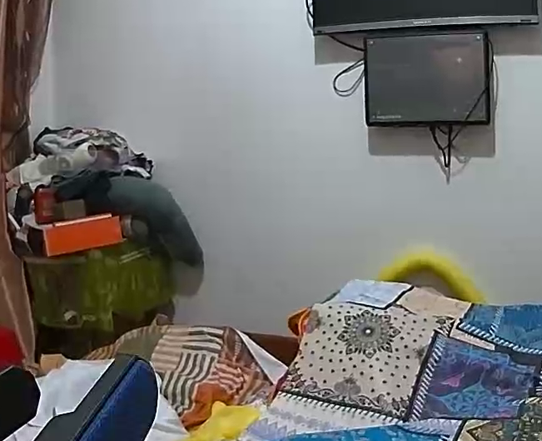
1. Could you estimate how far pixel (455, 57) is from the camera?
The z-distance from the camera to pixel (455, 57) is 142.7 centimeters.
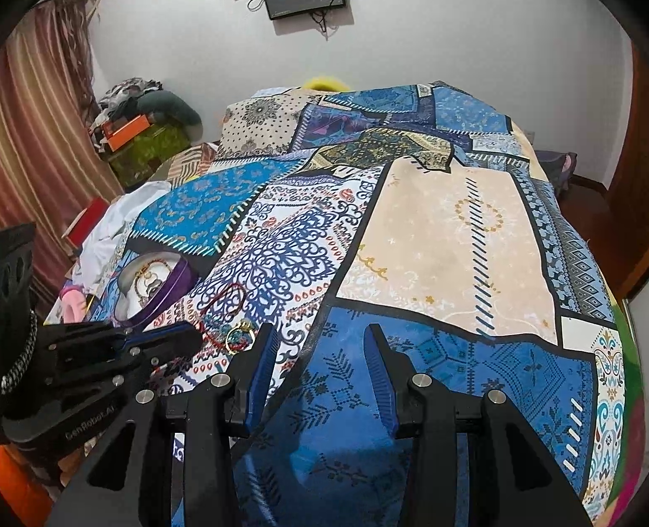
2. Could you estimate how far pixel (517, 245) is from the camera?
The z-distance from the camera to pixel (517, 245) is 18.6 centimeters.
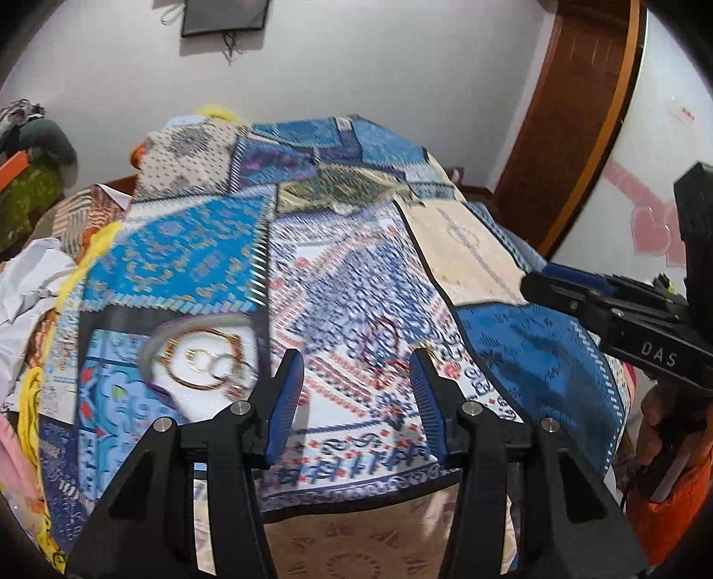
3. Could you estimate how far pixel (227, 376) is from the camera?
The z-distance from the camera to pixel (227, 376) is 16.8 centimeters.
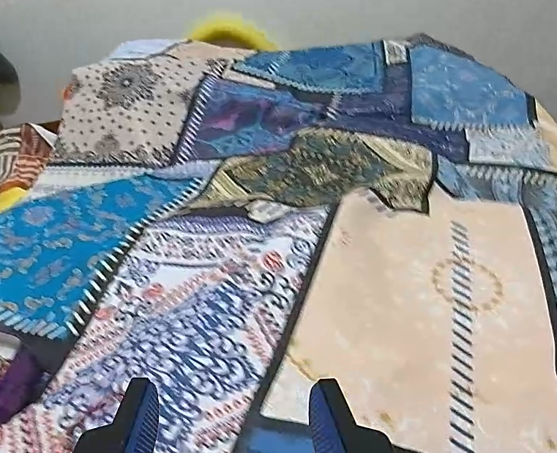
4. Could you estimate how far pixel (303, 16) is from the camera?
The z-distance from the camera to pixel (303, 16) is 136.3 centimeters.
